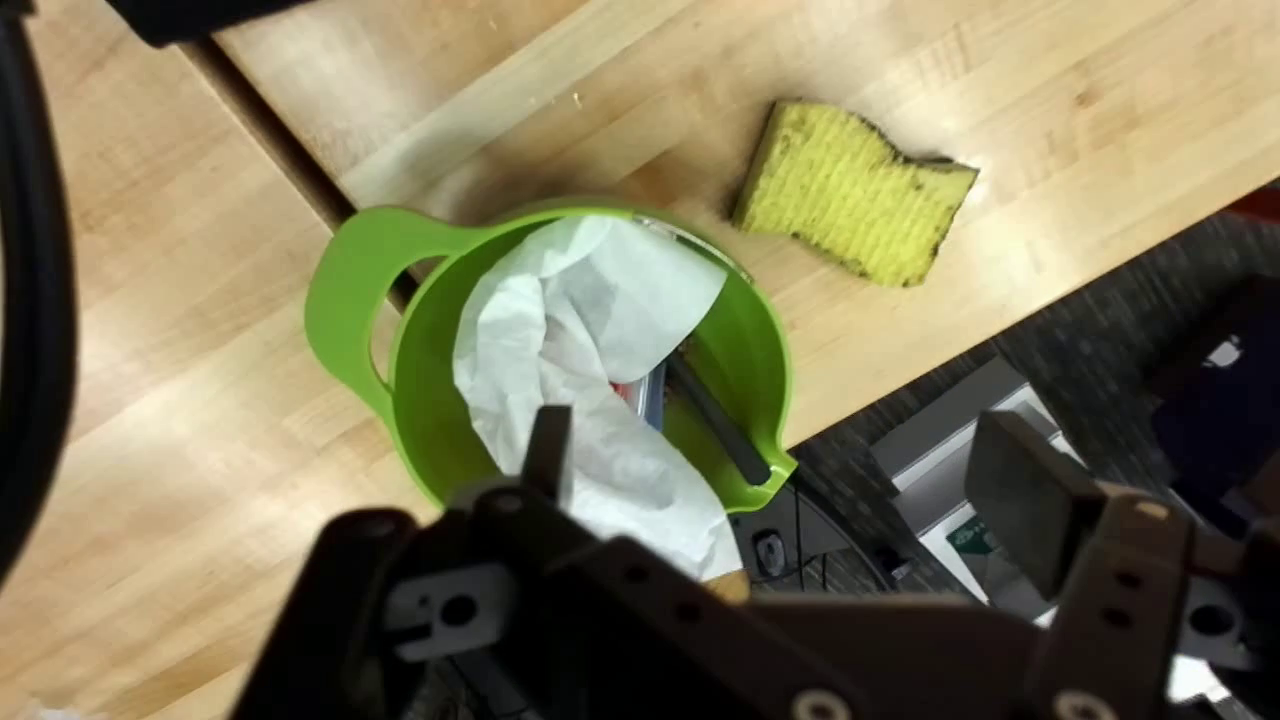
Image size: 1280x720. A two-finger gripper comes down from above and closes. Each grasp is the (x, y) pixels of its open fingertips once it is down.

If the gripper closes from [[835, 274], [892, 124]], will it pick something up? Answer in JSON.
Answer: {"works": true}

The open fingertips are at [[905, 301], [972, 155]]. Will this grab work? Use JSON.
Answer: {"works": false, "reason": "off_balance"}

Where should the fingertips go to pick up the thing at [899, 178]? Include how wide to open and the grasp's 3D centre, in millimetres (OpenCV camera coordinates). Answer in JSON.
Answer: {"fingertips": [[805, 263], [883, 106]], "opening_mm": 90, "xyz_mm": [109, -93, 397]}

